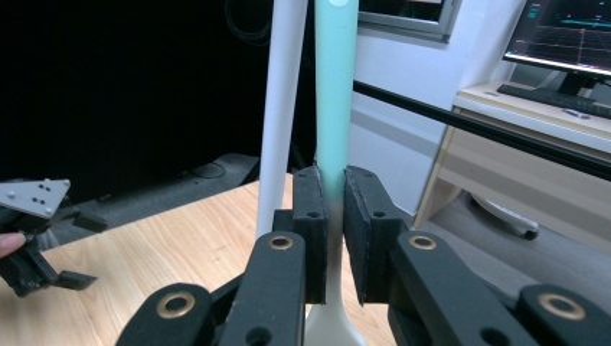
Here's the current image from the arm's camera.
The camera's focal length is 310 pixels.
Depth reading at the teal handle at [335, 87]?
A) 8.6 cm
B) 5.1 cm
C) 3.1 cm
D) 1.8 cm
A
More than 60 cm between the camera and the monitor at [562, 35]?
A) No
B) Yes
B
Is the pole at [284, 108] less than 49 cm away from where the picture was taken?
A) Yes
B) No
A
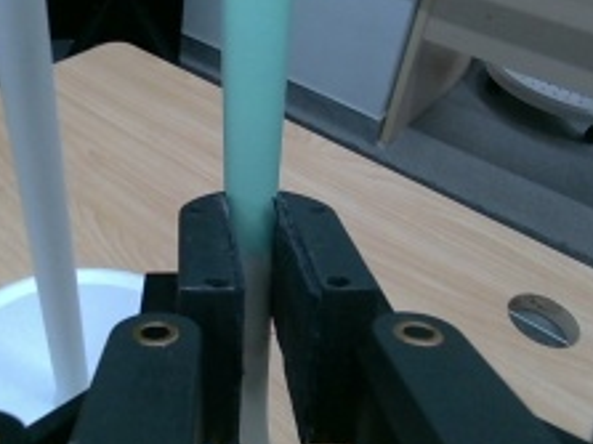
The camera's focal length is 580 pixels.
Depth reading at the utensil at [256, 57]?
A) 8.4 cm
B) 4.3 cm
A
More than 22 cm between the camera and point [14, 3]?
A) No
B) Yes
A
Is point [253, 9] less than 10 cm away from where the picture was taken?
A) No
B) Yes
B
